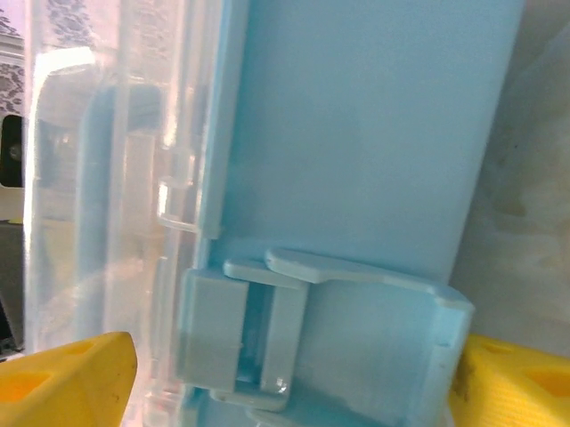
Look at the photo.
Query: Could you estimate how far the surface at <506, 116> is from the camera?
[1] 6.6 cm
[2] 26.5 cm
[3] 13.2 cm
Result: [3]
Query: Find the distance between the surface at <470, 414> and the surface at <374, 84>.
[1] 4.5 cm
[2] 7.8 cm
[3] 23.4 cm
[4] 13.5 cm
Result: [2]
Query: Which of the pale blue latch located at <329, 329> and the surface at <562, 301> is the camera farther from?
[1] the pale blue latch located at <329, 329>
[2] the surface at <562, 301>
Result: [2]
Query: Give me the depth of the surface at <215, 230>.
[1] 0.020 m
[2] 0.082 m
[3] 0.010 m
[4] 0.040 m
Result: [2]
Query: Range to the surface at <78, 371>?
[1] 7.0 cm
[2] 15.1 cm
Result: [1]
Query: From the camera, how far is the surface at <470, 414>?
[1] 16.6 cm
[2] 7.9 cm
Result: [2]
